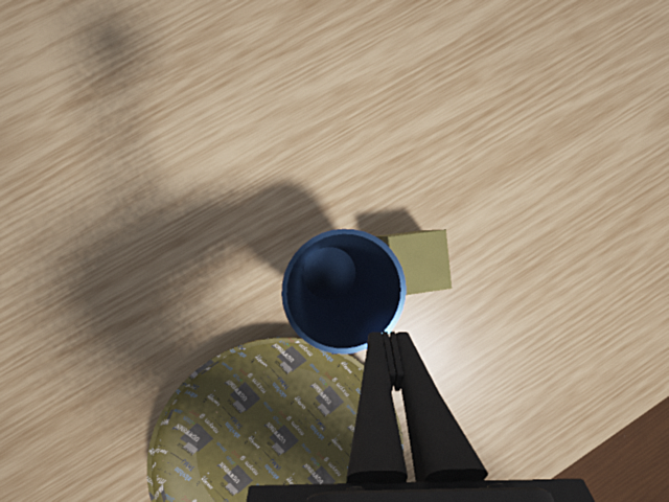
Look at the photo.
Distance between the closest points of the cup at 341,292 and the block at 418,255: 12 millimeters
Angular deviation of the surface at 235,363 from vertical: 65°
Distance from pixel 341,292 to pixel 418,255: 75 millimeters
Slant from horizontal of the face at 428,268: 0°
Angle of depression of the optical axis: 83°
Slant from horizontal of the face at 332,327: 83°
